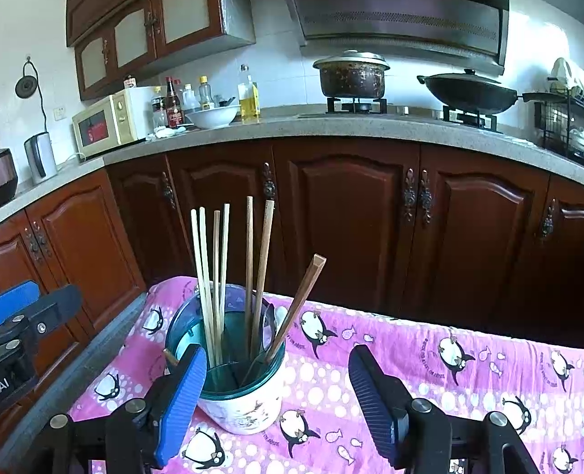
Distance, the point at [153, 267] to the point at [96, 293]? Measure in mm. It comes to 306 millimeters.
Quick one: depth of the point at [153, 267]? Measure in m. The depth is 1.214 meters.
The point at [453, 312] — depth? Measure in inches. Looks like 30.9 inches.
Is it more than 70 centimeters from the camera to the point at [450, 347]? No.
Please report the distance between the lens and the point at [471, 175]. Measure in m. It's roughly 0.608 meters from the lens.
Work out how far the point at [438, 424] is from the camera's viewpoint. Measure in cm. Around 6.1 centimeters.
